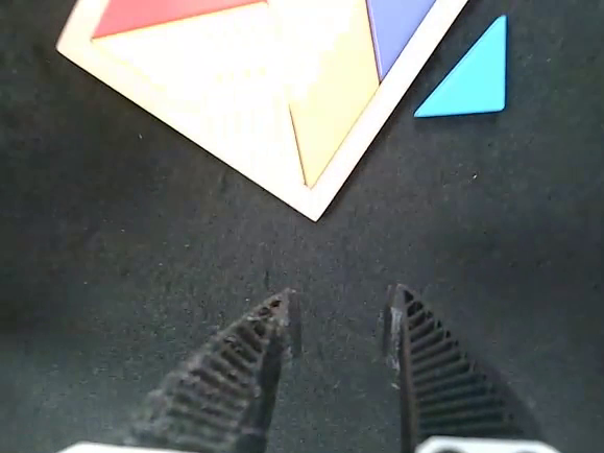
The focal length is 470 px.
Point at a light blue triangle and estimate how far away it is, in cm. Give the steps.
Position in the image: (475, 78)
Edges: (457, 63), (505, 105)
Size in pixels = √((505 − 457)² + (105 − 63)²) = 64 px
Real size ≈ 2.5 cm
Distance = focal length × real size ÷ size in pixels = 470 × 2.5 ÷ 64 = 18.4 cm
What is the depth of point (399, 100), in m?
0.190
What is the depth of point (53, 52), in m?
0.188
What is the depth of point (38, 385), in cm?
22.5
